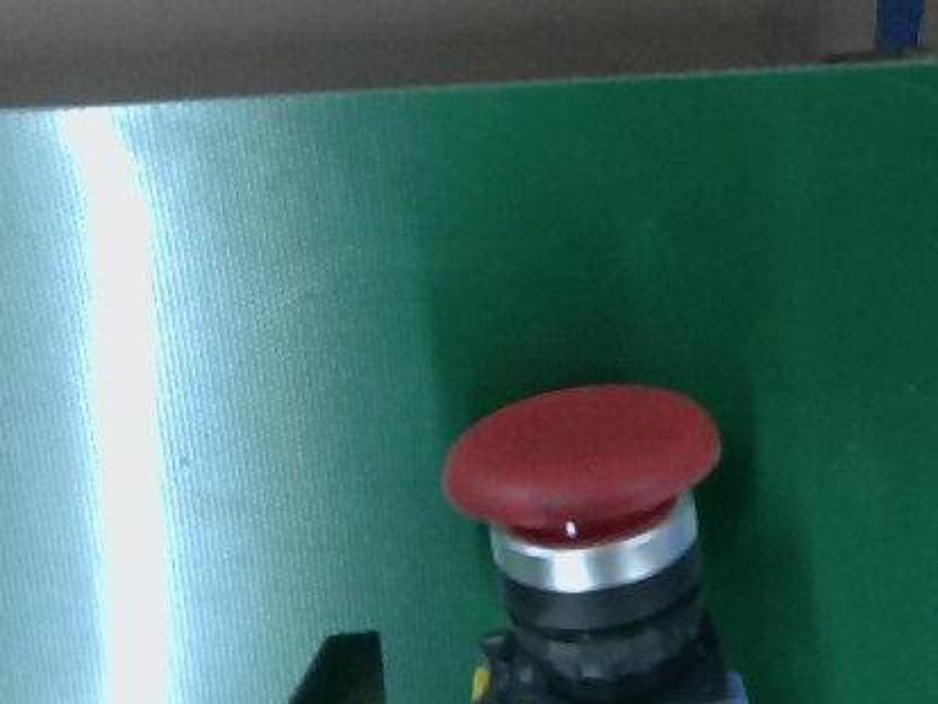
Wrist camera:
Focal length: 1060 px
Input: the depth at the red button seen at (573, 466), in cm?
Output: 14.4 cm
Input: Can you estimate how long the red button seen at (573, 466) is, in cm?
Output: 3.8 cm
